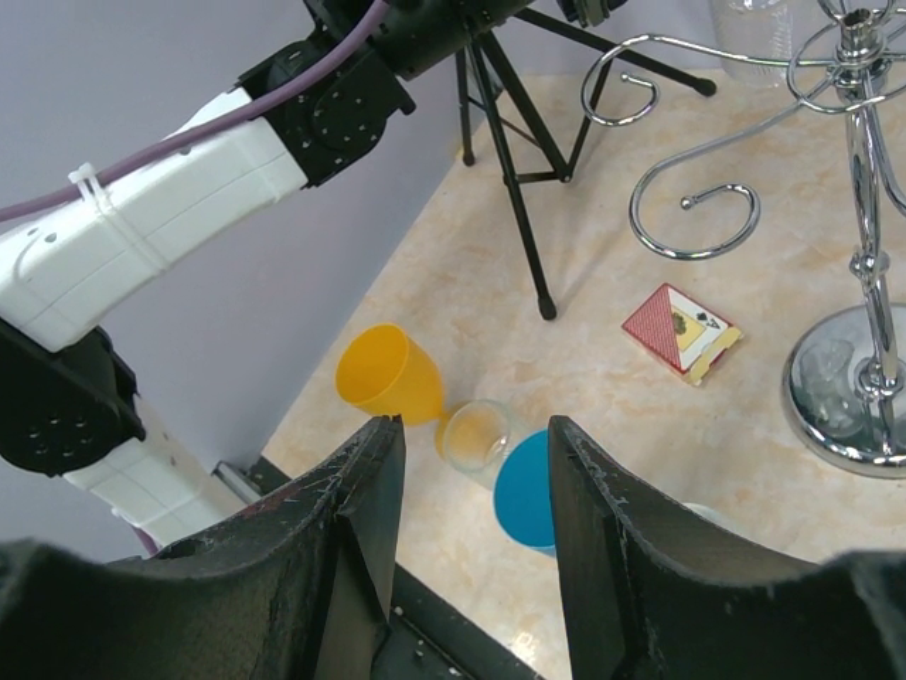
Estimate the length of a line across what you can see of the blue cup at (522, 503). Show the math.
Actual size ≈ 6.8 cm
Opposite edges: (519, 445), (525, 546)
Size in pixels = √((525 - 519)² + (546 - 445)²) = 101 px
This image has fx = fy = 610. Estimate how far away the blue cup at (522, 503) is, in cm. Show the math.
Distance from the camera = focal length × actual size / size in pixels = 610 × 6.8 / 101 = 41.1 cm
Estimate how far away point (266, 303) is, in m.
0.854
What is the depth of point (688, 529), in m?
0.082
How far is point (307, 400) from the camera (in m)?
0.840
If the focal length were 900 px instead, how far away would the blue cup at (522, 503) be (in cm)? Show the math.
Distance from the camera = focal length × actual size / size in pixels = 900 × 6.8 / 101 = 60.6 cm
